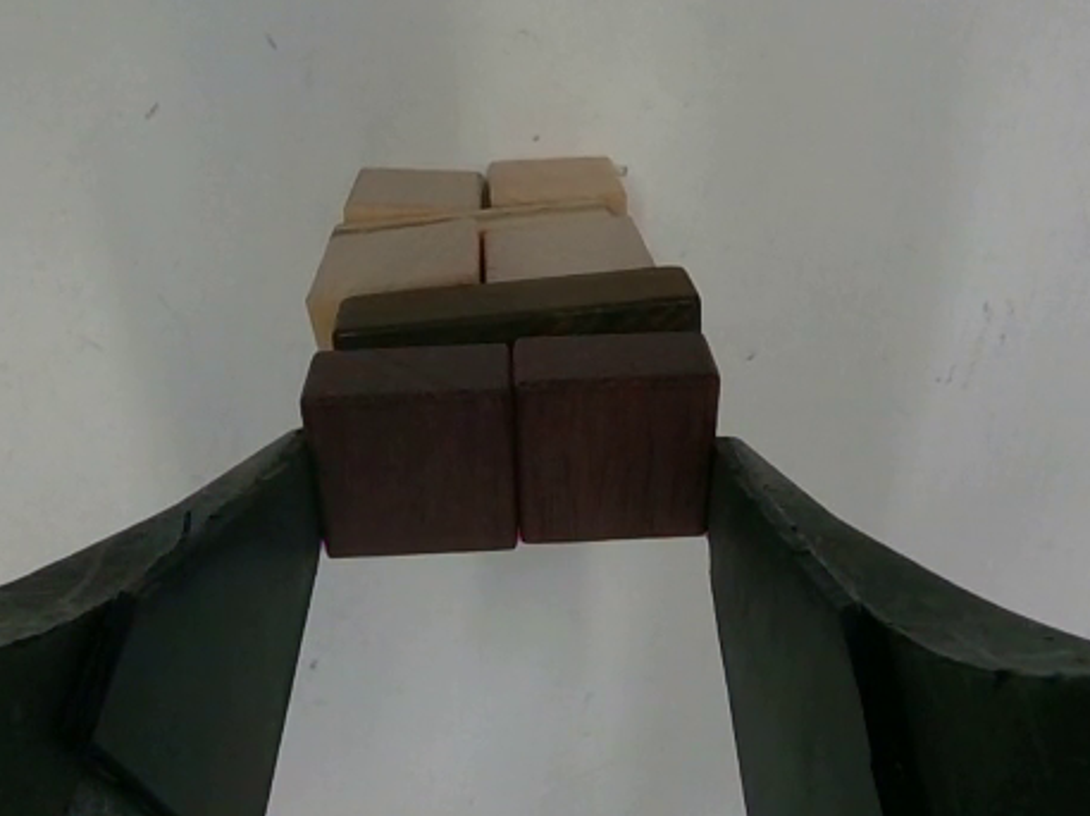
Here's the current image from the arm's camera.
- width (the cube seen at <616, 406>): 2.9cm
